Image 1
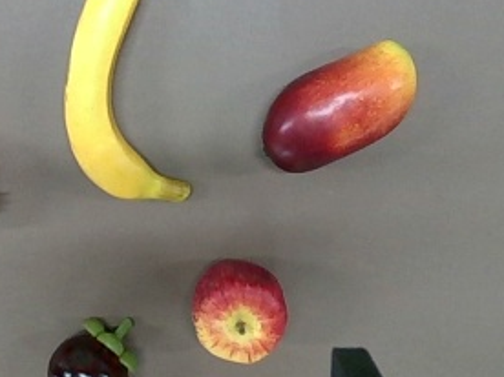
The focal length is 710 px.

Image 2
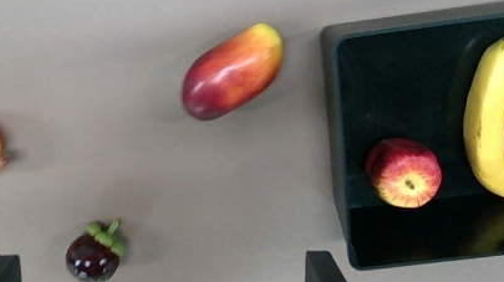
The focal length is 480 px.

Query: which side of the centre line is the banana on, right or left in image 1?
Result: left
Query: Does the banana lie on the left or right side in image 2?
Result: right
